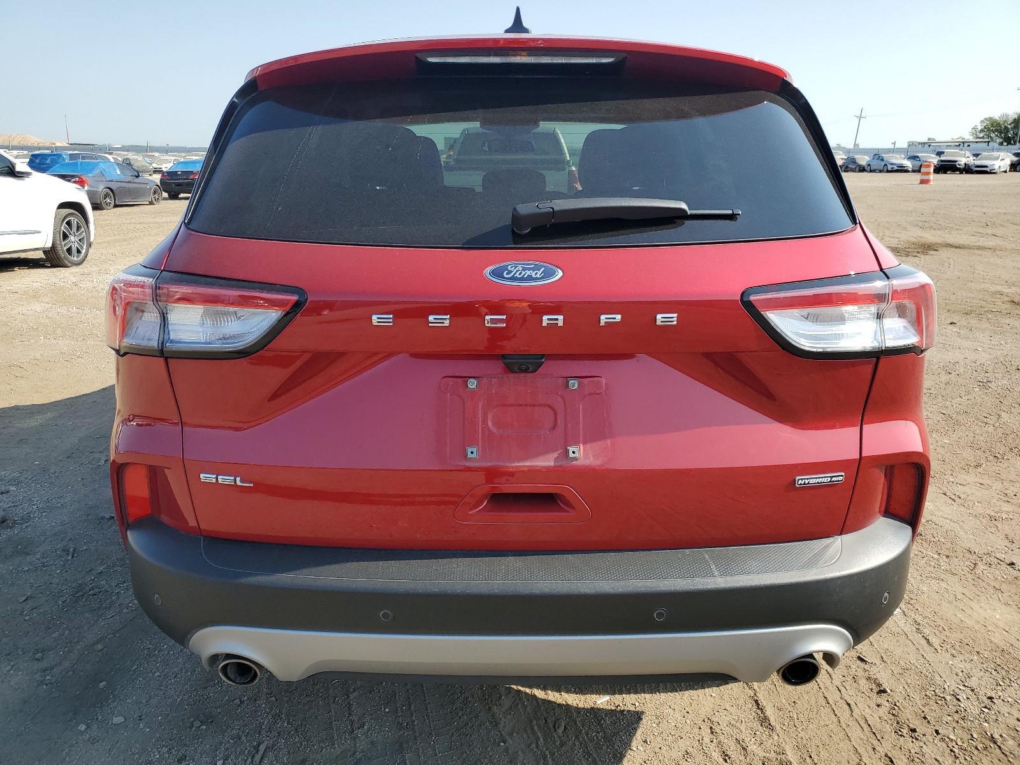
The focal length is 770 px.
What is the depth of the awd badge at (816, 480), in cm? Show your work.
Endpoints: (794, 482), (844, 477)
True span ≈ 9.2 cm
Apparent span = √((844 − 794)² + (482 − 477)²) = 50 px
Depth = focal length × true span / apparent span = 770 × 9.2 / 50 = 141.7 cm
